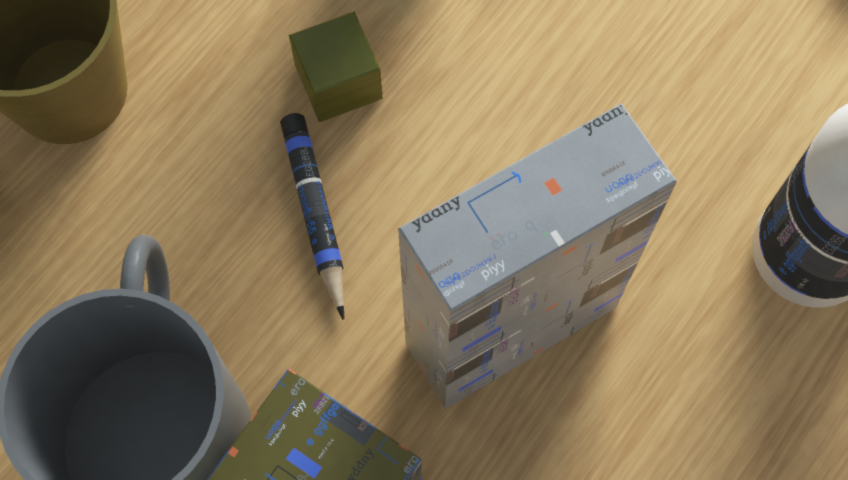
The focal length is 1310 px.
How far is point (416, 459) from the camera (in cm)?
53.9
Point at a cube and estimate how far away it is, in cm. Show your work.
Position in the image: (336, 66)
Endpoints: (321, 23), (353, 109)
Size in pixels = sqrt((353 - 321)^2 + (109 - 23)^2) = 92 px
Physical size: about 4.7 cm
Distance from the camera = focal length * physical size / size in pixels = 1310 * 4.7 / 92 = 66.9 cm
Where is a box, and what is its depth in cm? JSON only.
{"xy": [529, 253], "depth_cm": 47.0}
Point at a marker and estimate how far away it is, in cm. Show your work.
Position in the image: (314, 206)
Endpoints: (291, 114), (343, 319)
Size in pixels = sqrt((343 - 291)^2 + (319 - 114)^2) = 211 px
Physical size: about 10.8 cm
Distance from the camera = focal length * physical size / size in pixels = 1310 * 10.8 / 211 = 67.1 cm
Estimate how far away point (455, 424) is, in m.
0.62
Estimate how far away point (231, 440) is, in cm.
55.5
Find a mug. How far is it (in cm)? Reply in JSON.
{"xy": [119, 386], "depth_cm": 62.1}
